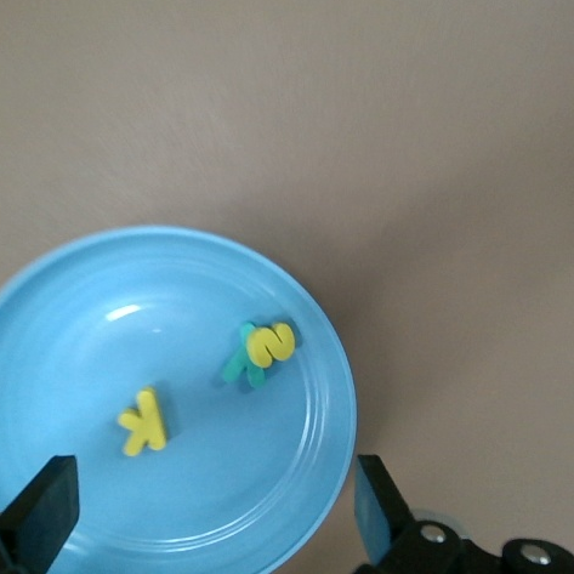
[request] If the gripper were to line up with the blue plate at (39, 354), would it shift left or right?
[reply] Left.
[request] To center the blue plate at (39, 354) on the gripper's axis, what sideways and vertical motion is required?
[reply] 9.7 centimeters to the left / 2.1 centimeters up.
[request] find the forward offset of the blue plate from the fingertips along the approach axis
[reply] About 8.0 centimeters.
